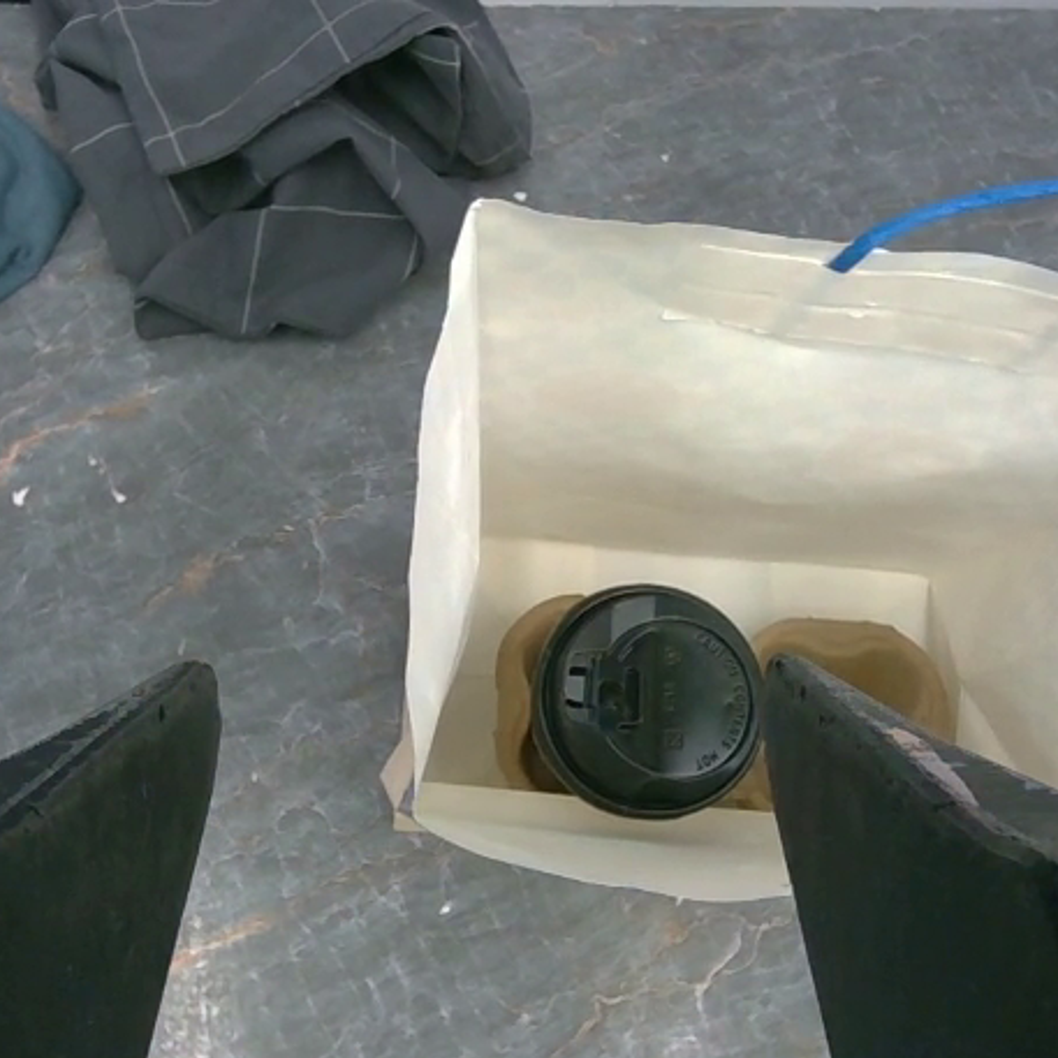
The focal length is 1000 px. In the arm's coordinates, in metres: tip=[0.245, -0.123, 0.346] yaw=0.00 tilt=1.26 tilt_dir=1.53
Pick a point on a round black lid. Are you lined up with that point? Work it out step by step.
Round black lid: at (644, 684)
Spot straight below the gripper: (399, 862)
Error right in the picture ~ 0.083 m
Error up in the picture ~ 0.052 m
Picture right, in the arm's axes = (cos(yaw), sin(yaw)) = (cos(0.00), sin(0.00)) = (1.000, 0.000)
Picture up, in the arm's axes = (-sin(yaw), cos(yaw)) = (0.000, 1.000)
Move = error right * picture right + error up * picture up = 0.083 * (1.000, 0.000) + 0.052 * (0.000, 1.000) = (0.083, 0.052) m
New position = tip + move = (0.245, -0.123) + (0.083, 0.052) = (0.328, -0.071) m
Length of the move = sqrt(0.083**2 + 0.052**2) = 0.098 m
Lined up (within 0.02 m)? 0.098 >= 0.02, so no
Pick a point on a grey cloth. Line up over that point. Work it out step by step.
Grey cloth: at (283, 126)
Spot straight below the gripper: (399, 862)
Error right in the picture ~ -0.071 m
Error up in the picture ~ 0.341 m
Picture right, in the arm's axes = (cos(yaw), sin(yaw)) = (cos(0.00), sin(0.00)) = (1.000, 0.000)
Picture up, in the arm's axes = (-sin(yaw), cos(yaw)) = (0.000, 1.000)
Move = error right * picture right + error up * picture up = -0.071 * (1.000, 0.000) + 0.341 * (0.000, 1.000) = (-0.071, 0.341) m
New position = tip + move = (0.245, -0.123) + (-0.071, 0.341) = (0.174, 0.218) m
Length of the move = sqrt((-0.071)**2 + 0.341**2) = 0.348 m
Lined up to begin with (within 0.02 m)? 0.348 >= 0.02, so no
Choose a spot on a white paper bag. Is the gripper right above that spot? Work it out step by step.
White paper bag: at (897, 445)
Spot straight below the gripper: (399, 862)
Error right in the picture ~ 0.171 m
Error up in the picture ~ 0.133 m
Picture right, in the arm's axes = (cos(yaw), sin(yaw)) = (cos(0.00), sin(0.00)) = (1.000, 0.000)
Picture up, in the arm's axes = (-sin(yaw), cos(yaw)) = (0.000, 1.000)
Move = error right * picture right + error up * picture up = 0.171 * (1.000, 0.000) + 0.133 * (0.000, 1.000) = (0.171, 0.133) m
New position = tip + move = (0.245, -0.123) + (0.171, 0.133) = (0.416, 0.010) m
Length of the move = sqrt(0.171**2 + 0.133**2) = 0.217 m
Lined up (within 0.02 m)? 0.217 >= 0.02, so no
